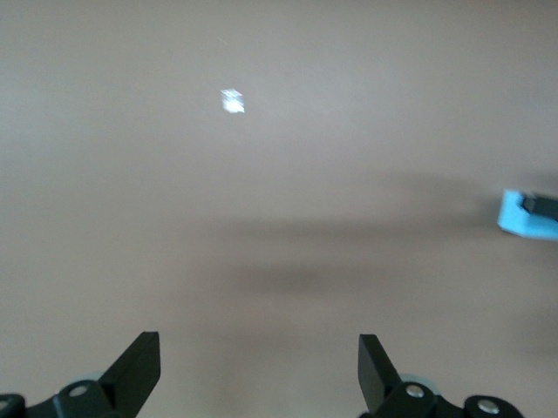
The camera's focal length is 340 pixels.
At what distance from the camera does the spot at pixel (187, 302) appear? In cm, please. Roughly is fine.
62 cm.
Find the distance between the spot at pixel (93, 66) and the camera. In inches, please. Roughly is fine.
21 in.
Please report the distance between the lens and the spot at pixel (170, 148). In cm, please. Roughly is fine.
56 cm.
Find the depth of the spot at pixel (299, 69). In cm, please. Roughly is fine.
53 cm.
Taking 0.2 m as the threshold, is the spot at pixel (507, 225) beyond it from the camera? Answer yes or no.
Yes.
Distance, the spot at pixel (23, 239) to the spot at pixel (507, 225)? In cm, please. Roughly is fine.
84 cm.
